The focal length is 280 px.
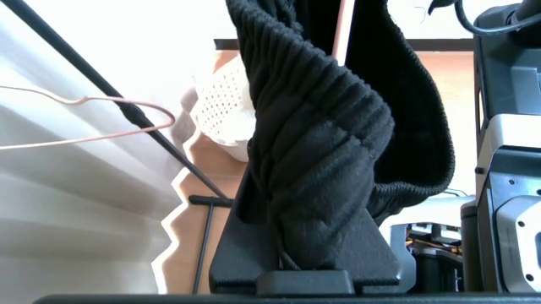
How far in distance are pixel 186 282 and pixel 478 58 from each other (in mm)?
1299

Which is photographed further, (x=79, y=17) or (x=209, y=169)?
(x=209, y=169)

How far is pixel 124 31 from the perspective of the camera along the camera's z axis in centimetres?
96.0

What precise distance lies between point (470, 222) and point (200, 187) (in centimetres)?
119.1

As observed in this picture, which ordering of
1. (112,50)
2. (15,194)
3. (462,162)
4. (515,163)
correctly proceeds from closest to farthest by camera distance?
(515,163) < (15,194) < (112,50) < (462,162)

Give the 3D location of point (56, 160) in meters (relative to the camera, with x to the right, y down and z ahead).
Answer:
(-0.589, 0.019, 0.752)

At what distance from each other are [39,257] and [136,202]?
41.6 cm

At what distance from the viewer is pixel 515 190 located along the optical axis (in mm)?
370

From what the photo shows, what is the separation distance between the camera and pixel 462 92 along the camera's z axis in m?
1.395

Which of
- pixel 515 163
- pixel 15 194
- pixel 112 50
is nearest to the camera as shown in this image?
pixel 515 163

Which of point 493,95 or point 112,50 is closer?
point 493,95

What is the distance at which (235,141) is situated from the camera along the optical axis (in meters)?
1.139

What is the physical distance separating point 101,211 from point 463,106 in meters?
1.656

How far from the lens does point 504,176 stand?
1.243ft

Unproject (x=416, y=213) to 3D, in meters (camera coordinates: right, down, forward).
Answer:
(0.501, 0.206, 0.941)

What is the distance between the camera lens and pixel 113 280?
996 mm

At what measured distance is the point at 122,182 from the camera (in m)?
1.022

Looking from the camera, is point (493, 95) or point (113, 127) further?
point (113, 127)

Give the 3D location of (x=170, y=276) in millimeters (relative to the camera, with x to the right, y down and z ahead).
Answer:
(-457, 569, 1262)

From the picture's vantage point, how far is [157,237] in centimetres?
124.2

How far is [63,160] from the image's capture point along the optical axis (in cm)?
77.5

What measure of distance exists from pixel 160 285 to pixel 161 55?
3.380ft

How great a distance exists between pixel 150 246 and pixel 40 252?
1.630 ft
